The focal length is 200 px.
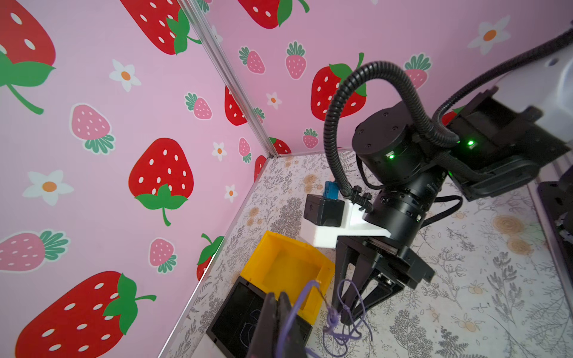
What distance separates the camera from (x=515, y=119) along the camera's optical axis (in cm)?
16.2

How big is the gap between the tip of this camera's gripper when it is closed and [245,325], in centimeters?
40.2

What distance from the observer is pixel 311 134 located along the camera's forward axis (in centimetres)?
74.8

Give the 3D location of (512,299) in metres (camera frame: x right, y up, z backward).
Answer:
(0.356, -0.162, -0.304)

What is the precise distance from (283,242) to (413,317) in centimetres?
27.4

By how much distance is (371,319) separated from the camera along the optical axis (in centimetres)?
36.7

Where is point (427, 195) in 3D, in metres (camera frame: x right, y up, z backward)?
(0.151, -0.009, -0.205)

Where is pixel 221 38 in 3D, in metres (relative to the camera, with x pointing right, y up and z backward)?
(-0.181, 0.428, -0.624)

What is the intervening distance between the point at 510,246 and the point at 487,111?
31.4cm

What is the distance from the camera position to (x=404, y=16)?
0.43 meters

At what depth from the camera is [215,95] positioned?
67.7cm

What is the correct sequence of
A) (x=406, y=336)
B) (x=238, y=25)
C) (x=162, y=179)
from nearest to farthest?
(x=406, y=336), (x=162, y=179), (x=238, y=25)

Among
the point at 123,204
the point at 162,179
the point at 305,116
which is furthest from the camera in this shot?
the point at 305,116

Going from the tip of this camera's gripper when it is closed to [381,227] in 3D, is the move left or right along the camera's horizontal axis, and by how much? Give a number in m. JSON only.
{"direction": "right", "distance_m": 0.105}

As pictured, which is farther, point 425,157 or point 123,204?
point 123,204

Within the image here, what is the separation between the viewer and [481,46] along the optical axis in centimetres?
42.3

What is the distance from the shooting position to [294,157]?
2.550ft

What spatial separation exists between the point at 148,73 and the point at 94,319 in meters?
0.55

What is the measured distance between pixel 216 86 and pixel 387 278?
70.3 cm

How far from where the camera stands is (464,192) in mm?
199

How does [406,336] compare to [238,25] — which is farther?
[238,25]

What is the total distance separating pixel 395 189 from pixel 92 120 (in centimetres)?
58.1

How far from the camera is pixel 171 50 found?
564 millimetres

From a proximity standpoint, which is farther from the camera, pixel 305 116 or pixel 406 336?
pixel 305 116

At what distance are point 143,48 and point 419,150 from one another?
2.118 ft

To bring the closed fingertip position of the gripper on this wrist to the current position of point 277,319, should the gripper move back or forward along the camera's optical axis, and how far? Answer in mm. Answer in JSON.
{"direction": "back", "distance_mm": 18}

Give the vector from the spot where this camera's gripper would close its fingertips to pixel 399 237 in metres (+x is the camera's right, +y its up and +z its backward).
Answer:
(0.121, 0.000, -0.109)
